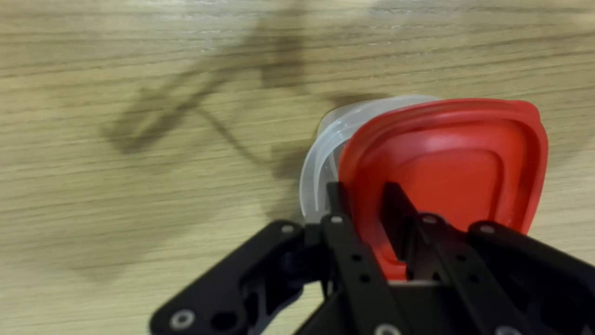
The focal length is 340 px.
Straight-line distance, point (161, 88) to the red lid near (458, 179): 19.9 cm.
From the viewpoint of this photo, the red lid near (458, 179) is 17.9 cm away.
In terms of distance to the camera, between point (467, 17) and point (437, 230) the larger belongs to point (467, 17).
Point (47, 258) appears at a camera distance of 30.1 cm.
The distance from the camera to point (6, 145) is 24.6 cm.
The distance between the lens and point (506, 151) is 17.2 cm.
